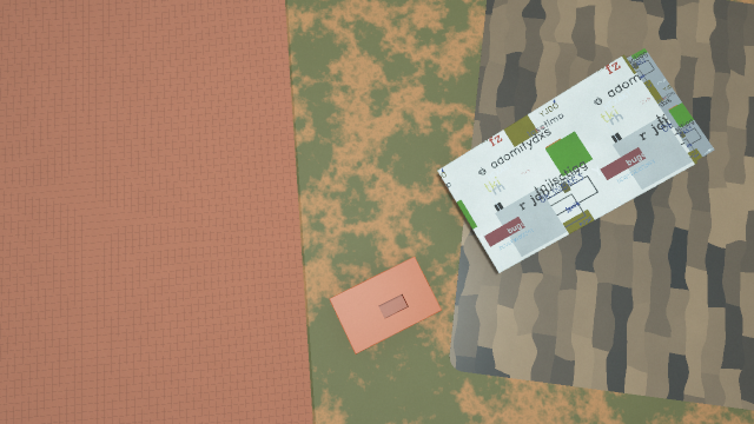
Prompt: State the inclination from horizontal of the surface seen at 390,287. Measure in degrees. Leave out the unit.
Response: 0

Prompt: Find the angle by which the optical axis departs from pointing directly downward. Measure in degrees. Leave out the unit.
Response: 10

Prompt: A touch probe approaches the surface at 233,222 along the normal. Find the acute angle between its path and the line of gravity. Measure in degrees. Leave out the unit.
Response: 0

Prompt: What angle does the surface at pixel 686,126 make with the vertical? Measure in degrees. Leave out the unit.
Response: 90

